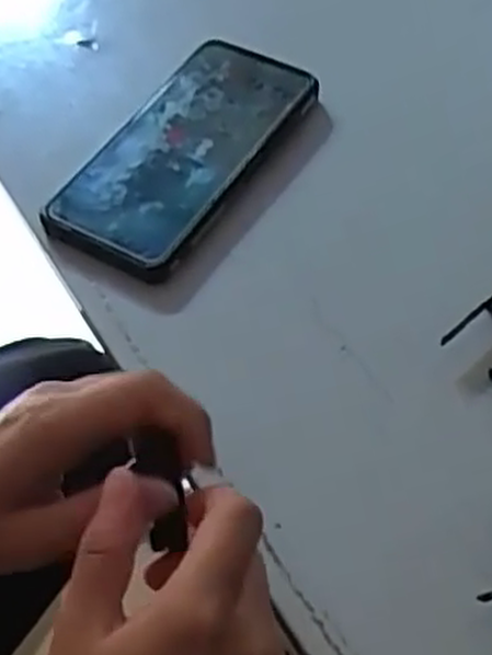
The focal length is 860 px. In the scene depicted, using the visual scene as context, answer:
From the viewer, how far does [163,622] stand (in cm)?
26.3

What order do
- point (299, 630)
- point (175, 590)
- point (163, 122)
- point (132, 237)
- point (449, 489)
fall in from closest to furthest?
point (175, 590) < point (299, 630) < point (449, 489) < point (132, 237) < point (163, 122)

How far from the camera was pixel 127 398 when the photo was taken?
12.07 inches

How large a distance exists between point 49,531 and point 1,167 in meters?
0.28

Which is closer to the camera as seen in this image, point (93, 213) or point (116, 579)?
point (116, 579)

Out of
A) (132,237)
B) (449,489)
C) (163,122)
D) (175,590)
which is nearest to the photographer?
(175,590)

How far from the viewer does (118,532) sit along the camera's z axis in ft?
0.94

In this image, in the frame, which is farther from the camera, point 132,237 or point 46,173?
point 46,173

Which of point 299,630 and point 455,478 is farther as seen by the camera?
point 455,478

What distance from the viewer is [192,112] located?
1.660ft

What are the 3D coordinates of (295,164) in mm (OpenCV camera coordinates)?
(27, -89, 487)

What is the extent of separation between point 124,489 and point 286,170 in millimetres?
246

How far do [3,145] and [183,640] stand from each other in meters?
0.36

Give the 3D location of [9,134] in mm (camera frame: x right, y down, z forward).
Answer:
(-142, -115, 533)

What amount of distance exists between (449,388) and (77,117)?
0.934 feet

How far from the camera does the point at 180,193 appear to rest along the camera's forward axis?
47.0 cm

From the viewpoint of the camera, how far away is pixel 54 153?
52.4 centimetres

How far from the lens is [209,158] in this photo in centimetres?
48.7

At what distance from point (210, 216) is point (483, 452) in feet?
0.61

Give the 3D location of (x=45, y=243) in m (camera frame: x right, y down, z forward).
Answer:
(-0.108, -0.045, 0.474)

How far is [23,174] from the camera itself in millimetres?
517

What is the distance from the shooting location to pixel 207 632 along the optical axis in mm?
260

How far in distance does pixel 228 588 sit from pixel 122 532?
0.04 meters
